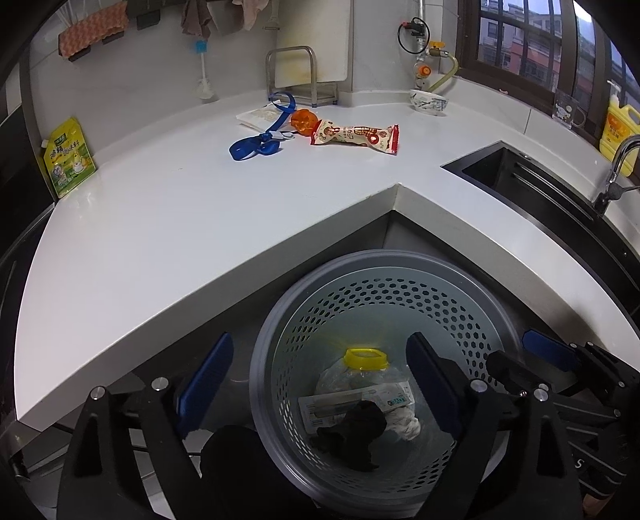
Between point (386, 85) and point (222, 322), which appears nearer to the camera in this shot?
point (222, 322)

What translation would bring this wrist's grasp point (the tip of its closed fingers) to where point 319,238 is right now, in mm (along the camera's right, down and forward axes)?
(0, -61, 82)

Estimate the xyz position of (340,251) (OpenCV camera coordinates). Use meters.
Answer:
(0.022, -0.018, 0.267)

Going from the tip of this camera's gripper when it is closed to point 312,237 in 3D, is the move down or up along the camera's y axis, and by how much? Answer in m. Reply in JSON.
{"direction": "up", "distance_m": 0.061}

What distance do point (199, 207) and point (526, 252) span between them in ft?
1.074

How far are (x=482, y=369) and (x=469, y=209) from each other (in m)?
0.187

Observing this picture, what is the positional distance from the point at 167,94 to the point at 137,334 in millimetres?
626

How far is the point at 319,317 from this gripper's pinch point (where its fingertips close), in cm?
16.0

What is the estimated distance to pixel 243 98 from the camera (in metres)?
0.564

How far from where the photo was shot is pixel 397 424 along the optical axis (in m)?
0.310

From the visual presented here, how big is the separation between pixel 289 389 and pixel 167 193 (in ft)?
0.890

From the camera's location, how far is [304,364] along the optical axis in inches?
12.22

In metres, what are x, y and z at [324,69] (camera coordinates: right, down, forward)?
(0.010, -0.455, 0.423)

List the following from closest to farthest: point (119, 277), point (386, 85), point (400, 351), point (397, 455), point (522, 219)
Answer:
point (119, 277)
point (522, 219)
point (397, 455)
point (400, 351)
point (386, 85)

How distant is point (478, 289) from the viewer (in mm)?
227

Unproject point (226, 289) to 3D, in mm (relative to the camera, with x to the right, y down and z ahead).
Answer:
(-69, 15, 170)

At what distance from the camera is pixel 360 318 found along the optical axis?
333mm

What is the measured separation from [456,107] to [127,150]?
953 millimetres

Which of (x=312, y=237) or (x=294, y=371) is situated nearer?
(x=312, y=237)

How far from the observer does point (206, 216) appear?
8.11 inches

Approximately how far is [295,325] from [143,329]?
14.8cm

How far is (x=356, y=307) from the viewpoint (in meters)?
0.317

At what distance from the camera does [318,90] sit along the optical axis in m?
0.509

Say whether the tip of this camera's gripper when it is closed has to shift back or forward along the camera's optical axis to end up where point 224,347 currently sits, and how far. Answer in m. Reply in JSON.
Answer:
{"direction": "back", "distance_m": 0.026}

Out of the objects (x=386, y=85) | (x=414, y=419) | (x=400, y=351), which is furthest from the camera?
(x=386, y=85)

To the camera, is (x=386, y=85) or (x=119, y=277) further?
(x=386, y=85)

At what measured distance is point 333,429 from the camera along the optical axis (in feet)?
0.797
